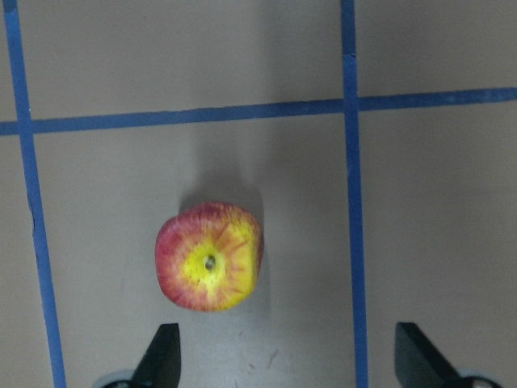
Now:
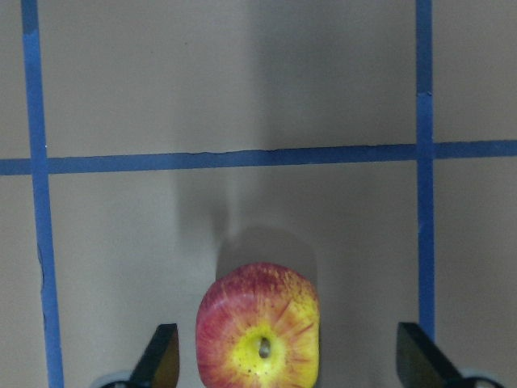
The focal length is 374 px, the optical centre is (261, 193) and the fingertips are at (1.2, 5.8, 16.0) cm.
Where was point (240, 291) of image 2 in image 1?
[188, 217]
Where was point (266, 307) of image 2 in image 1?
[209, 228]
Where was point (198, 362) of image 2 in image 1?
[157, 274]
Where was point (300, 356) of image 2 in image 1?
[237, 265]
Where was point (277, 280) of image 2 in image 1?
[220, 210]
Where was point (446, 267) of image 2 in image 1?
[371, 204]
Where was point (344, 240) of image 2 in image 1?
[285, 182]
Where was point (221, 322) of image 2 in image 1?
[174, 241]
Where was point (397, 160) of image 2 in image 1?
[327, 113]
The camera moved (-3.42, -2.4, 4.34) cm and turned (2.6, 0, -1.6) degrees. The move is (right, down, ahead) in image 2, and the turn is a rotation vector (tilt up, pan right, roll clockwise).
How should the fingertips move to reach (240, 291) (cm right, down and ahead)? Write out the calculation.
Match in image 1: (188, 217)
Lens distortion: small
Corrected for the turn = (188, 217) rotated by (-2.6, 0, 1.6) degrees = (187, 232)
Disparity in y = 232 - 291 = -59 px
Pixels from centre = 232 - 193 = 39 px
Depth = (focal length · move down - pixels from centre · move ahead) / disparity = (374 · (-2.4) - 39 · 4.34) / (-59) = (-897.6 - 169.26) / (-59) = -1066.86 / (-59) = 18.1 cm
Right of the camera = (x - centre x) · depth / focal length = (240 - 261) · 18.1 / 374 = -1.0 cm
Down from the camera = (y - centre y) · depth / focal length = (291 - 193) · 18.1 / 374 = 4.7 cm
From the fingertips = (right, down, depth) - fingertips = (-1.0, 4.7, 18.1) - (1.2, 5.8, 16.0) = (-2.2, -1.1, 2.1) cm
If I closed now, would that point be between the fingertips? no
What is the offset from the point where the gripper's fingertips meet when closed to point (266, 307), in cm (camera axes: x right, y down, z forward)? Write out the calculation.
Match in image 1: (209, 228)
Lens distortion: small
Corrected for the turn = (209, 228) rotated by (-2.6, 0, 1.6) degrees = (208, 244)
Disparity in y = 244 - 307 = -63 px
Pixels from centre = 244 - 193 = 51 px
Depth = (focal length · move down - pixels from centre · move ahead) / disparity = (374 · (-2.4) - 51 · 4.34) / (-63) = (-897.6 - 221.34) / (-63) = -1118.94 / (-63) = 17.8 cm
Right of the camera = (x - centre x) · depth / focal length = (266 - 261) · 17.8 / 374 = 0.2 cm
Down from the camera = (y - centre y) · depth / focal length = (307 - 193) · 17.8 / 374 = 5.4 cm
From the fingertips = (right, down, depth) - fingertips = (0.2, 5.4, 17.8) - (1.2, 5.8, 16.0) = (-1.0, -0.4, 1.8) cm
If I closed now, would that point be between the fingertips? no
